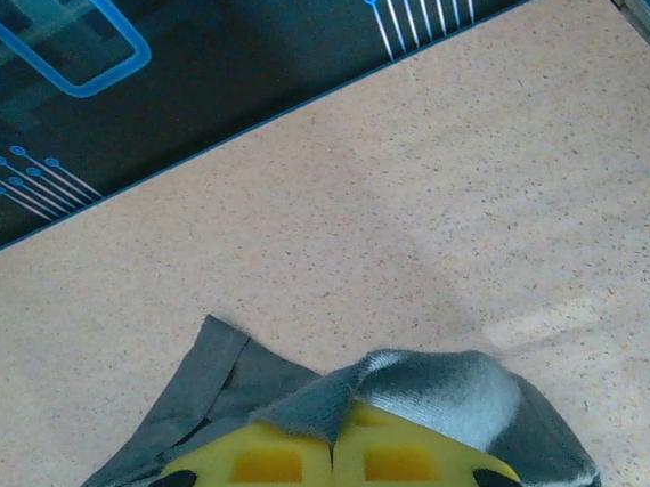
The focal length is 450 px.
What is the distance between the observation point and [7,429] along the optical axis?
1.883ft

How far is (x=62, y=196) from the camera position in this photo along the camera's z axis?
71.3 cm

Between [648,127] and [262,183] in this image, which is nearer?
[648,127]

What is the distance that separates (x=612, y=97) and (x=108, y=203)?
679 millimetres

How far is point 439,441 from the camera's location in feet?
0.231

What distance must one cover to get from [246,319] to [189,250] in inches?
5.61

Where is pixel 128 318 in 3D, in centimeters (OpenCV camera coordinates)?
(-25.5, 9.8, 57.4)

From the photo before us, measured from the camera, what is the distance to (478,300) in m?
0.412

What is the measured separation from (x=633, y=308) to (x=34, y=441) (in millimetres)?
672

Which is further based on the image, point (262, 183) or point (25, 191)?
point (25, 191)

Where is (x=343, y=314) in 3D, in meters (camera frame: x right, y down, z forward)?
(0.019, 0.073, 0.459)

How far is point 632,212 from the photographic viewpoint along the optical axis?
39.3 centimetres

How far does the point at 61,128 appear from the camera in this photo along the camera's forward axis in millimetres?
606

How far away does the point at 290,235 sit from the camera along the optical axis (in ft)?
1.741

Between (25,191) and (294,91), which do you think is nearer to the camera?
(294,91)

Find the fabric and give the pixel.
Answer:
[416, 390]

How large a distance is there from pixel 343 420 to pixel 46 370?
0.655 m

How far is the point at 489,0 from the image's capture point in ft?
1.827
